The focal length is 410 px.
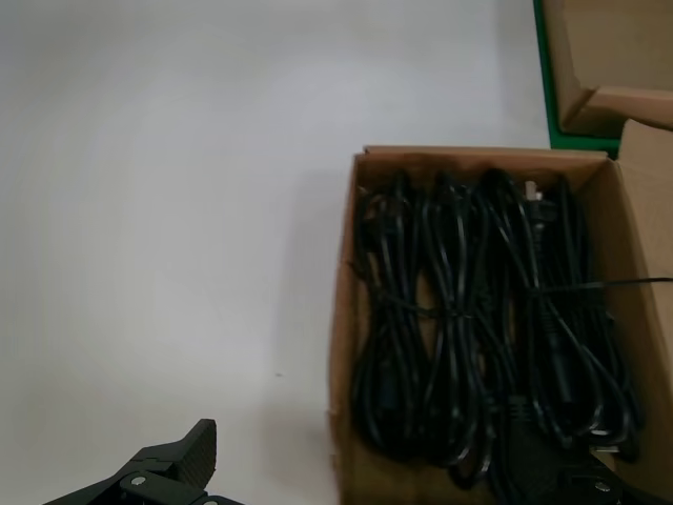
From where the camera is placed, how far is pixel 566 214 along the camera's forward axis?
298 millimetres

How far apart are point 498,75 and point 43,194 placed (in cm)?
43.1

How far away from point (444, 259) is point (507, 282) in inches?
2.37

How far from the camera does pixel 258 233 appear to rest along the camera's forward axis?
1.120 ft

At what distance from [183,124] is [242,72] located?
0.079 m

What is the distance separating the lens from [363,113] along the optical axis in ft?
1.245

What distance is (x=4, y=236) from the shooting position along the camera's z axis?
346 millimetres

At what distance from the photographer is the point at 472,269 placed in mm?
279

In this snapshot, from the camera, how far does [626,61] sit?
39.3 centimetres

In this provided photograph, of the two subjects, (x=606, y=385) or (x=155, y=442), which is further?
(x=155, y=442)

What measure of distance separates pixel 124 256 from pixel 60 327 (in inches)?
2.83

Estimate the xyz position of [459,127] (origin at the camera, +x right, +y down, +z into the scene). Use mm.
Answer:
(108, -115, 371)

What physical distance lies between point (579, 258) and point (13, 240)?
1.489 feet

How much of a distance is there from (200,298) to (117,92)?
232mm

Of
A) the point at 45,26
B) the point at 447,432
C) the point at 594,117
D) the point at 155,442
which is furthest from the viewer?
the point at 45,26

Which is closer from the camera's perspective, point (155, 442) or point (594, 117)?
point (155, 442)

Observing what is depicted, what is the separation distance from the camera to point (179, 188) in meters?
0.358

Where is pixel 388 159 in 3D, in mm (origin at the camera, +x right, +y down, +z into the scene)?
(37, -71, 304)

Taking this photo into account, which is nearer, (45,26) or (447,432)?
(447,432)

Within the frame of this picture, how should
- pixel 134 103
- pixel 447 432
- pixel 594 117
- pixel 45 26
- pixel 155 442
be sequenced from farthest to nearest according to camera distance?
pixel 45 26, pixel 134 103, pixel 594 117, pixel 155 442, pixel 447 432

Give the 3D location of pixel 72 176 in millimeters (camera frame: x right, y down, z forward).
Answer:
(-239, -71, 365)

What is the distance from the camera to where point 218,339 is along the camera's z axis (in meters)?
0.312

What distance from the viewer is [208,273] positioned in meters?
0.330
